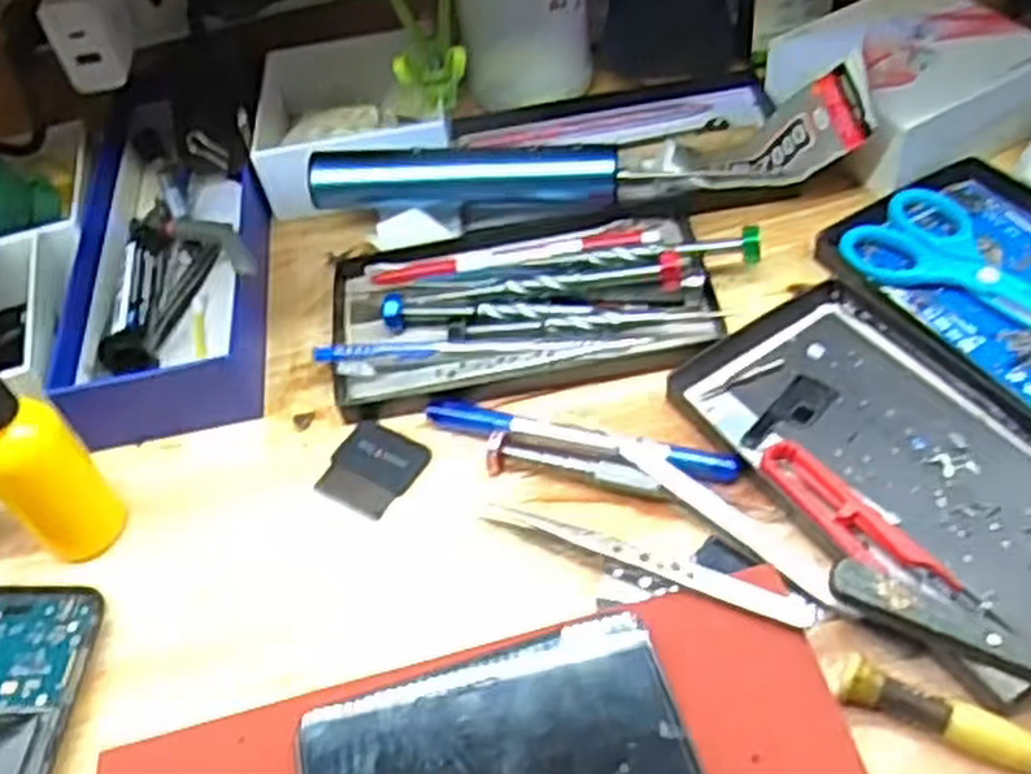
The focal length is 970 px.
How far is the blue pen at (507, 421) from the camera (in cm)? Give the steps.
Opposite edges: (425, 409), (742, 473)
Physical size parallel to the image plane ≈ 13.2 cm
Apparent size = √((742 − 425)² + (473 − 409)²) = 323 px
Depth = focal length × physical size / apparent size = 970 × 13.2 / 323 = 39.6 cm
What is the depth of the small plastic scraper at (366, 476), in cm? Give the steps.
Opposite edges: (396, 432), (351, 509)
Physical size parallel to the image plane ≈ 3.8 cm
Apparent size = √((396 − 351)² + (509 − 432)²) = 89 px
Depth = focal length × physical size / apparent size = 970 × 3.8 / 89 = 41.4 cm
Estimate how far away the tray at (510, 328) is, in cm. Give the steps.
Opposite edges: (333, 333), (759, 258)
Physical size parallel to the image plane ≈ 20.3 cm
Apparent size = √((759 − 333)² + (333 − 258)²) = 433 px
Depth = focal length × physical size / apparent size = 970 × 20.3 / 433 = 45.5 cm
